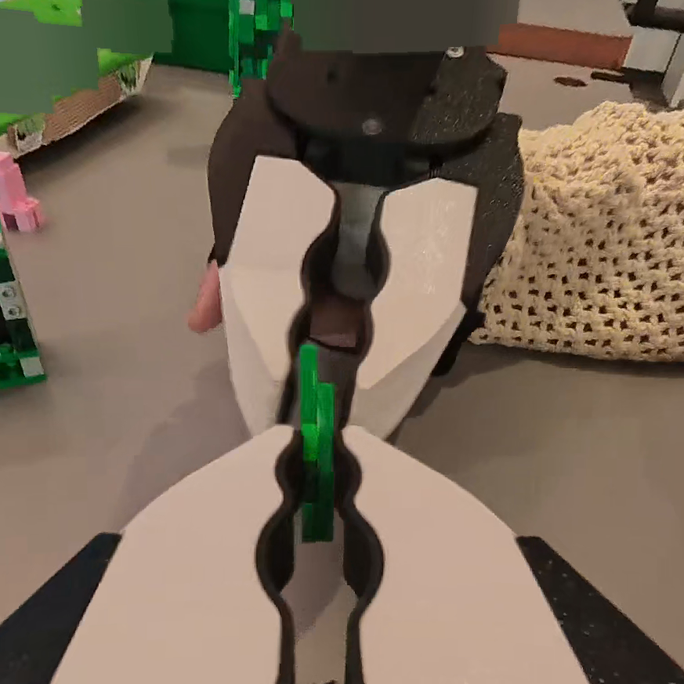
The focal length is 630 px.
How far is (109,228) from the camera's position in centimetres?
40.2

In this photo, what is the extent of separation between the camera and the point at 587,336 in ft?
1.050

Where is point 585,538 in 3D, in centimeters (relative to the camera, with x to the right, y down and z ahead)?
(9.2, 7.6, 23.1)

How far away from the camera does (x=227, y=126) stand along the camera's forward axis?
0.693 feet

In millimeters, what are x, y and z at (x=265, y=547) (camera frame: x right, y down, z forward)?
(-12, 31, 89)

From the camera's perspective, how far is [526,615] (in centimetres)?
7.7

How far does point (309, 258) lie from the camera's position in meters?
0.187

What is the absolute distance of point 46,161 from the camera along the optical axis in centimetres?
47.6

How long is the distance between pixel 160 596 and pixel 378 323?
0.109m

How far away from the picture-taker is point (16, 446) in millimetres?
243

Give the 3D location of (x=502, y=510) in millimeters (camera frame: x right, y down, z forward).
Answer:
(62, 67, 239)

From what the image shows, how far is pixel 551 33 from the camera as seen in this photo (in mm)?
818

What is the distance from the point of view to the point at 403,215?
0.195 meters
